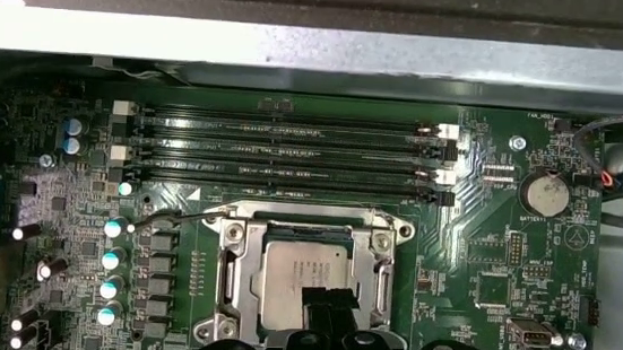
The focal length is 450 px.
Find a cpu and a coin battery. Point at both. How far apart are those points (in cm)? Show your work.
Cpu: at (303, 270), depth ≈ 20.8 cm
Coin battery: at (543, 195), depth ≈ 21.1 cm
Difference in the image plane ≈ 11.9 cm
Depth difference = 21.1 - 20.8 = 0.3 cm
Distance = √(difference in the image plane² + depth difference²) = √(11.9² + 0.3²) = 11.9 cm
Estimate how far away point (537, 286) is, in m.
0.22
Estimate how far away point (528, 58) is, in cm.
7.0
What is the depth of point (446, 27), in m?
0.07
